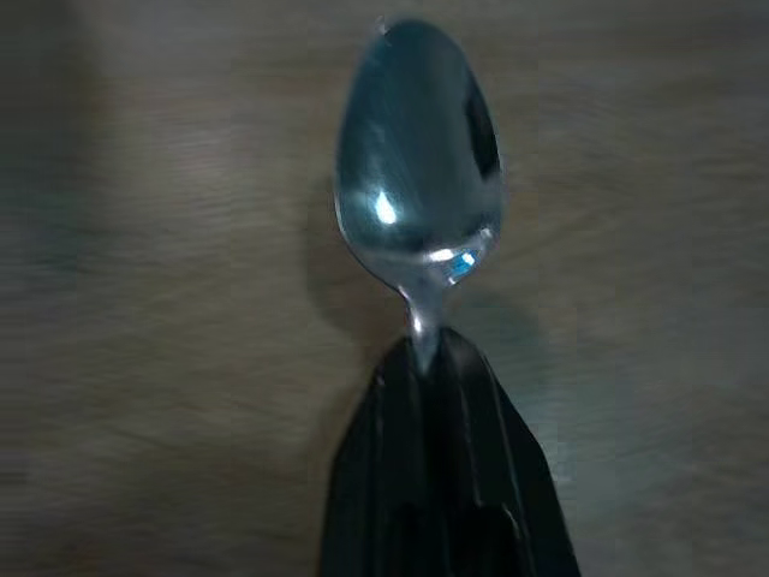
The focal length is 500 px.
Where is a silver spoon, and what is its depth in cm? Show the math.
Pixel: (421, 191)
Endpoints: (335, 197), (502, 197)
Apparent size = 502 - 335 = 167 px
Real size: about 3.7 cm
Distance = focal length * real size / apparent size = 500 * 3.7 / 167 = 11.1 cm
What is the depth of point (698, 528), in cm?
10.3
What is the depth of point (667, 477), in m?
0.108
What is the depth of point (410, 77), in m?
0.105
